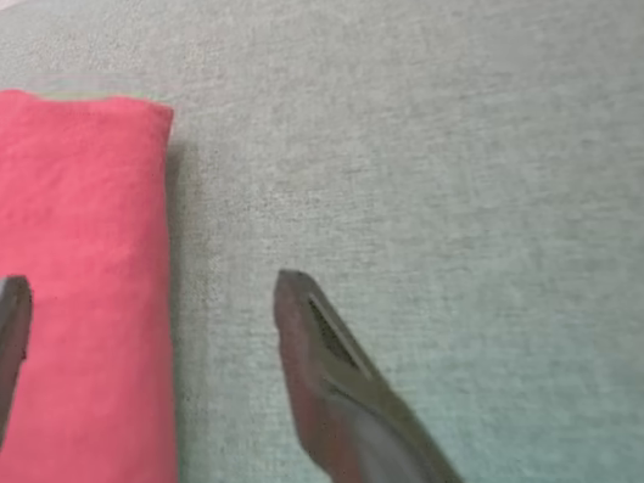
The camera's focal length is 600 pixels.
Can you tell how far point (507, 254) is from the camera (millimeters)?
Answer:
162 mm
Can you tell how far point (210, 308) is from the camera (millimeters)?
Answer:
165 mm
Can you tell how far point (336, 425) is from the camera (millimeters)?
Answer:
82 mm
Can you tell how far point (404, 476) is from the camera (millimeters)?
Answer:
72 mm
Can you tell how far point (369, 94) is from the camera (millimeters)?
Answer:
203 mm
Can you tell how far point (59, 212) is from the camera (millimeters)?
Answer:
151 mm
